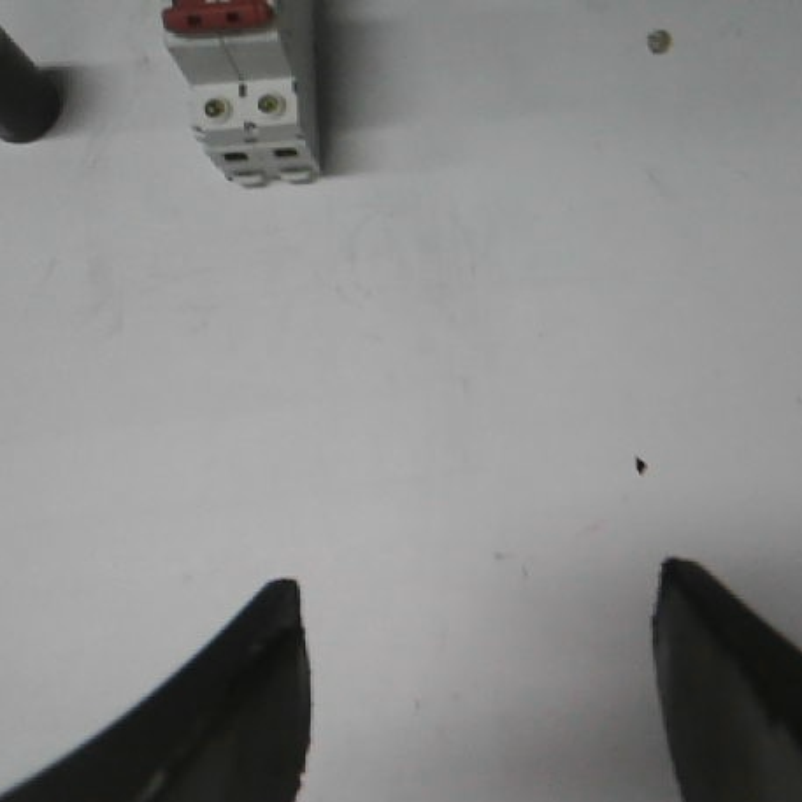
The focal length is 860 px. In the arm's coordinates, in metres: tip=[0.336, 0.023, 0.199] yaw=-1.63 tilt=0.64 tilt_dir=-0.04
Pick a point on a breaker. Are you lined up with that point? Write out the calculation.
Breaker: pixel (241, 53)
Going straight down, the gripper lands at: (498, 647)
Gap right in the image: about -0.077 m
Gap up in the image: about 0.181 m
Image right, in the arm's axes = (cos(yaw), sin(yaw)) = (cos(-1.63), sin(-1.63)) = (-0.059, -0.998)
Image up, in the arm's axes = (-sin(yaw), cos(yaw)) = (0.998, -0.059)
Move = gap right * image right + gap up * image up = -0.077 * (-0.059, -0.998) + 0.181 * (0.998, -0.059) = (0.185, 0.066) m
New position = tip + move = (0.336, 0.023) + (0.185, 0.066) = (0.521, 0.089) m
Length of the move = sqrt(0.185^2 + 0.066^2) = 0.196 m
Lined up (within 0.02 m)? 0.196 >= 0.02, so no
